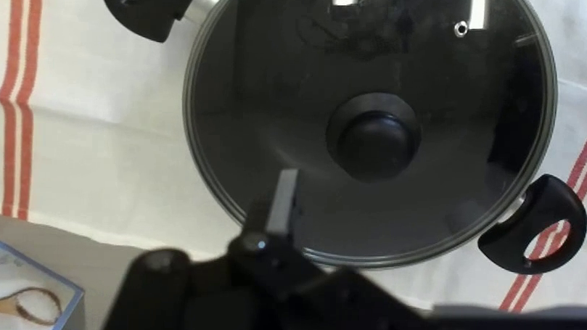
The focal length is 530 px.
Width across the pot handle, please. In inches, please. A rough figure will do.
The physical width of the pot handle comes out to 3 in.

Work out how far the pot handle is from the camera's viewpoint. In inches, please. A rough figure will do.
The distance from the camera to the pot handle is 16 in.

